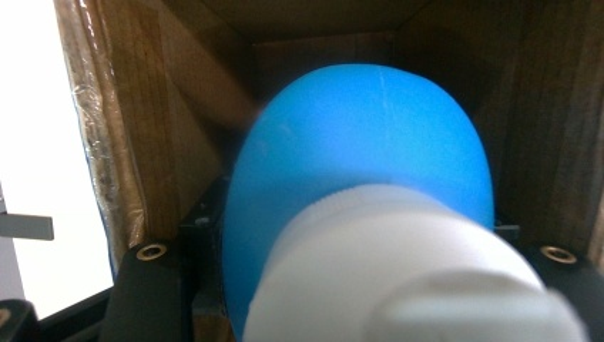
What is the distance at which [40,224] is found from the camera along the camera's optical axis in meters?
0.25

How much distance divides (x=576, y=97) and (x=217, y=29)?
0.11 m

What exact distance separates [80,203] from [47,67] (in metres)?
0.10

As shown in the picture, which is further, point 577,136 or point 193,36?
point 193,36

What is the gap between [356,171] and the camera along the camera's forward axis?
6.3 cm

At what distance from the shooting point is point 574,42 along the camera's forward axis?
63 millimetres

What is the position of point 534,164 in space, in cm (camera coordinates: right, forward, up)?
(5.7, 7.4, 0.2)

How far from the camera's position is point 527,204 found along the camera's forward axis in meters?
0.07

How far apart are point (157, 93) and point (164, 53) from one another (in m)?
0.01

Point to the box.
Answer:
[164, 143]

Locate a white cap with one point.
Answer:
[398, 271]

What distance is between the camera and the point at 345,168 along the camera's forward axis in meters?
0.06

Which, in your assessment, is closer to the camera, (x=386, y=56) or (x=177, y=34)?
(x=177, y=34)

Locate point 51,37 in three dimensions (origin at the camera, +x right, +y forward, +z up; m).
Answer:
(-0.176, 0.217, 0.094)

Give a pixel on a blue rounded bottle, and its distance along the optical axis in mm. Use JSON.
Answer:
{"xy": [371, 156], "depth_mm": 63}

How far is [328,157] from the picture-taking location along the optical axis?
0.06 meters

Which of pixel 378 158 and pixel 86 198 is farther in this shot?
pixel 86 198

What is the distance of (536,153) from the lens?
0.07 meters

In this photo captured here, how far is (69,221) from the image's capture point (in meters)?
0.25

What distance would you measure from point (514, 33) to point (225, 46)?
99 millimetres
